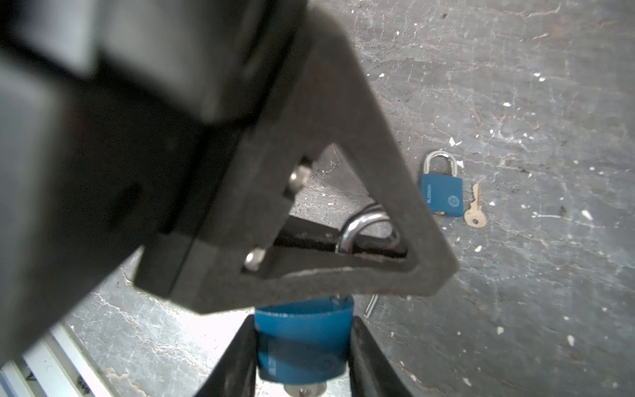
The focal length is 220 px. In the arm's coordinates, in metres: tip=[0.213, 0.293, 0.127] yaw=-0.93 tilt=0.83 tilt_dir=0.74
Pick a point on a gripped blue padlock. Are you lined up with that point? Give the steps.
Gripped blue padlock: pixel (304, 340)
Where the gripper would land if lowered vertically: (300, 325)
Gap right in the picture ≈ 0.002 m
Gap up in the picture ≈ -0.002 m
Picture right, in the arm's axes = (cos(yaw), sin(yaw)) = (cos(-0.93), sin(-0.93)) = (0.598, -0.802)
Picture up, in the arm's axes = (-sin(yaw), cos(yaw)) = (0.802, 0.598)
Move = gap right × picture right + gap up × picture up = 0.002 × (0.598, -0.802) + (-0.002) × (0.802, 0.598) = (0.000, -0.003) m
New position = tip + move = (0.213, 0.293) + (0.000, -0.003) = (0.213, 0.290) m
Length of the move = √(0.000² + (-0.003)²) = 0.003 m
Lined up (within 0.02 m)? 0.003 < 0.02, so yes
